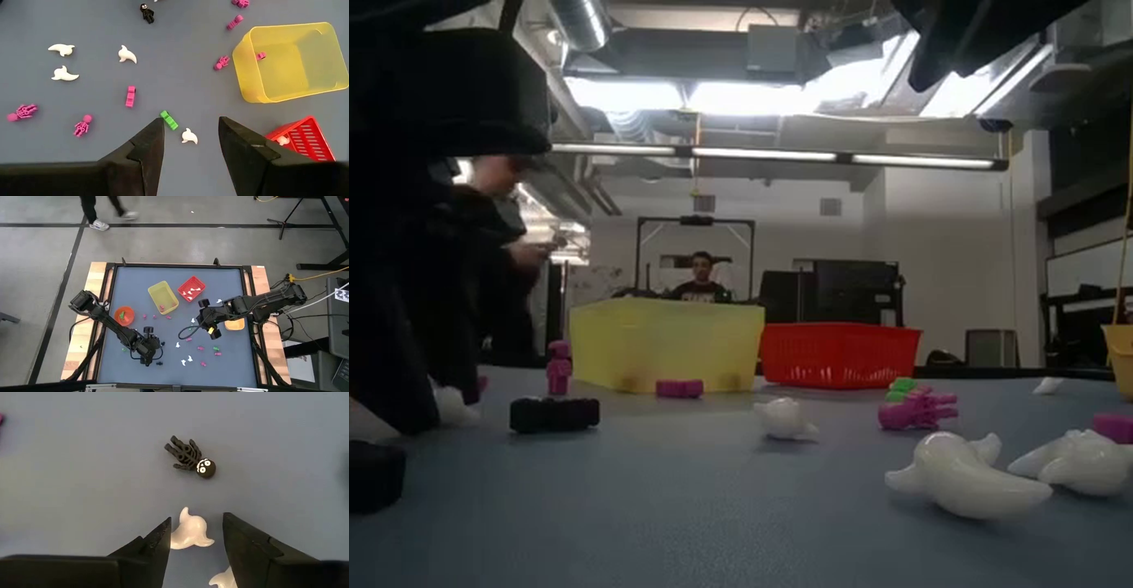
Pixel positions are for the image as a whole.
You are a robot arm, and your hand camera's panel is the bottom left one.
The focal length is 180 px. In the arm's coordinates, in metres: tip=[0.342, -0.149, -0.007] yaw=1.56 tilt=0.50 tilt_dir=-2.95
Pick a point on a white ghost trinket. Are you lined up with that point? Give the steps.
White ghost trinket: pixel (189, 530)
Where the gripper would land: (192, 522)
Error right in the image: about -0.002 m
Error up in the image: about -0.005 m
Image right, in the arm's axes = (cos(yaw), sin(yaw)) = (cos(1.56), sin(1.56)) = (0.011, 1.000)
Image up, in the arm's axes = (-sin(yaw), cos(yaw)) = (-1.000, 0.011)
Move = error right * image right + error up * image up = -0.002 * (0.011, 1.000) + (-0.005) * (-1.000, 0.011) = (0.005, -0.002) m
Goal = tip + move = (0.342, -0.149) + (0.005, -0.002) = (0.347, -0.151) m
Distance to move = sqrt(0.005^2 + (-0.002)^2) = 0.005 m
Lined up (within 0.02 m)? 0.005 < 0.02, so yes
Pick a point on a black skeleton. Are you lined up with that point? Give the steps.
Black skeleton: pixel (190, 456)
Where the gripper would land: (192, 522)
Error right in the image: about 0.000 m
Error up in the image: about 0.039 m
Image right, in the arm's axes = (cos(yaw), sin(yaw)) = (cos(1.56), sin(1.56)) = (0.011, 1.000)
Image up, in the arm's axes = (-sin(yaw), cos(yaw)) = (-1.000, 0.011)
Move = error right * image right + error up * image up = 0.000 * (0.011, 1.000) + 0.039 * (-1.000, 0.011) = (-0.039, 0.000) m
Goal = tip + move = (0.342, -0.149) + (-0.039, 0.000) = (0.303, -0.149) m
Distance to move = sqrt((-0.039)^2 + 0.000^2) = 0.039 m
Lined up (within 0.02 m)? 0.039 >= 0.02, so no
